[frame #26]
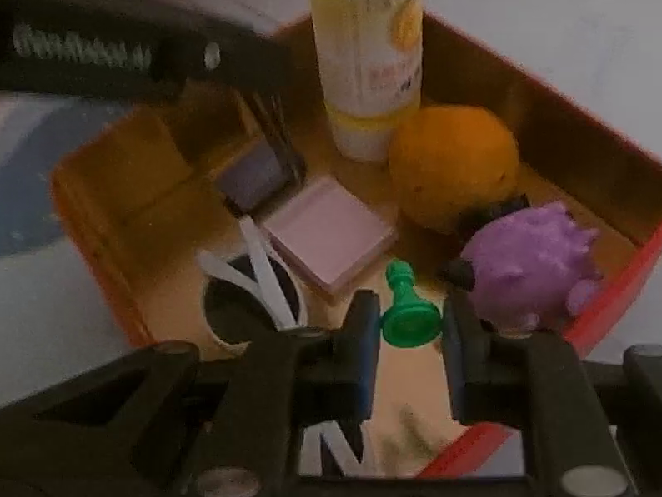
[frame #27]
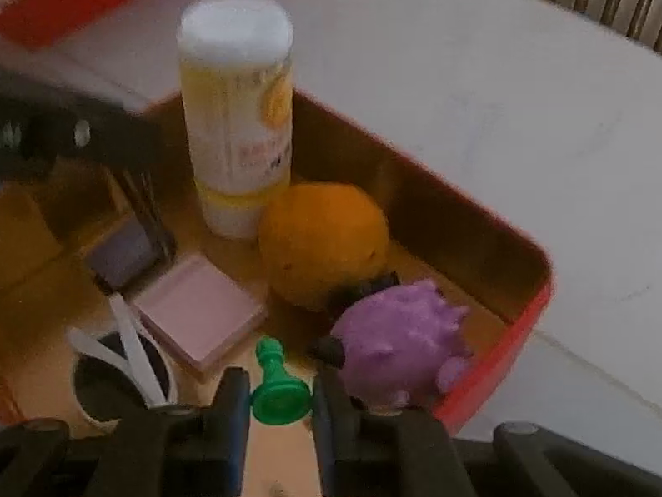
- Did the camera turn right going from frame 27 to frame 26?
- No.
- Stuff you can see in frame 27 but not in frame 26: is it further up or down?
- Up.
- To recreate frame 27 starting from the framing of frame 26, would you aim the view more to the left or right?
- Right.
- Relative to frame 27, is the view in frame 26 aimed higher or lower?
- Lower.
